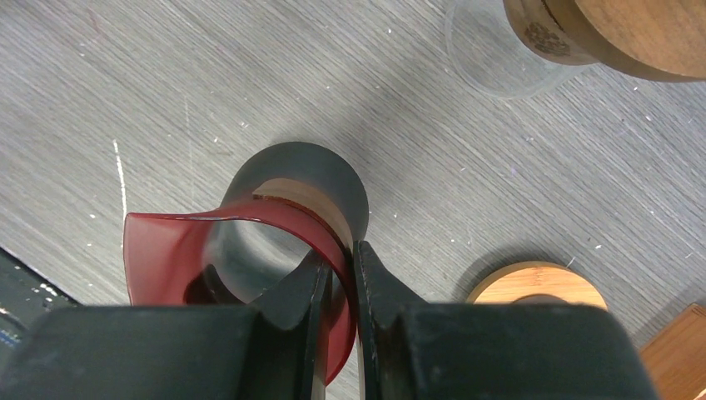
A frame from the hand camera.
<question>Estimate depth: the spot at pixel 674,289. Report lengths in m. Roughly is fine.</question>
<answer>roughly 0.26 meters</answer>
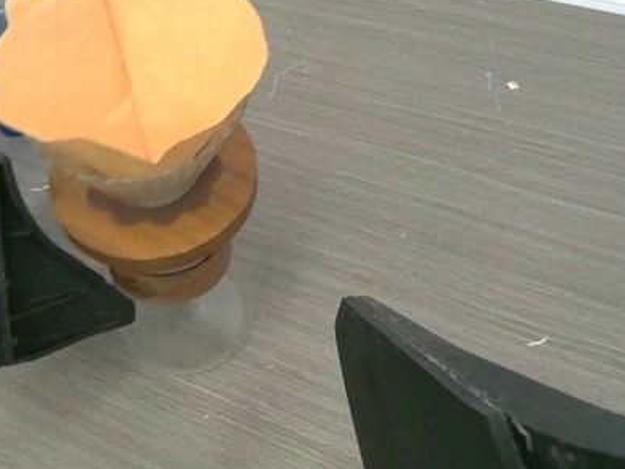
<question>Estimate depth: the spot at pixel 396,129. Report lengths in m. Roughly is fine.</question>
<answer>roughly 0.53 meters</answer>
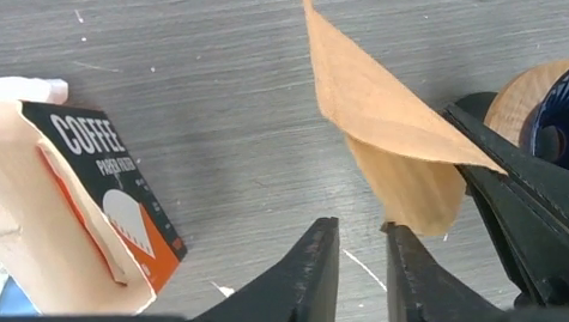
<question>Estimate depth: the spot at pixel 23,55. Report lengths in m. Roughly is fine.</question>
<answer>roughly 0.43 meters</answer>
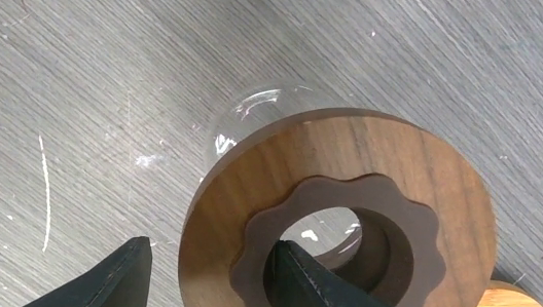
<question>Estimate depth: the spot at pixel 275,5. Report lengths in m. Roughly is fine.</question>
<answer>roughly 0.25 meters</answer>
